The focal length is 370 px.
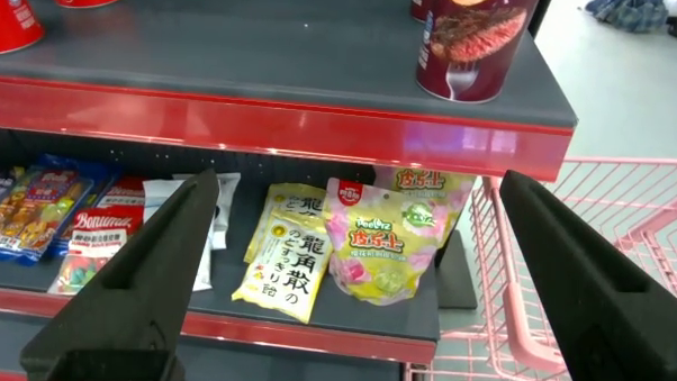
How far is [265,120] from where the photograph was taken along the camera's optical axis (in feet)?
0.893

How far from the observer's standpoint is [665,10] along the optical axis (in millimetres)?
2741

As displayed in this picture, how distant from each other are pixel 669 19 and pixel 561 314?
150.92 inches

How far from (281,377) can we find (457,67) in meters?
0.867

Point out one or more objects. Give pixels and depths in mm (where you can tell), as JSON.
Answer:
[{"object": "pink wire cart", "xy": [517, 318]}, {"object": "maroon can", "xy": [472, 37], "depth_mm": 239}]

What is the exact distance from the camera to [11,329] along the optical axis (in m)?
0.928

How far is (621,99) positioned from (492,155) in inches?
97.35

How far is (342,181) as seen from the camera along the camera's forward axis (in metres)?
0.528

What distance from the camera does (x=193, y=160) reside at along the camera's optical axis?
750 mm

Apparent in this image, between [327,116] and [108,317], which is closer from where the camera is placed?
[108,317]

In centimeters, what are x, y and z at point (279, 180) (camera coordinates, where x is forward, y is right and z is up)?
(76.2, -12.4, 2.1)

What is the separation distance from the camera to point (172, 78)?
0.275 metres

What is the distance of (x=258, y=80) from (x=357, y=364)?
83.5cm

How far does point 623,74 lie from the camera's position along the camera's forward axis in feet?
7.686

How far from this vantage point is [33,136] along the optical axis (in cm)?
74.9

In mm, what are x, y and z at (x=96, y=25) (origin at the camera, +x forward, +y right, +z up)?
(346, -232, 158)

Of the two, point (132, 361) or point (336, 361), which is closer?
point (132, 361)

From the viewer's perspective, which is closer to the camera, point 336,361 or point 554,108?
point 554,108
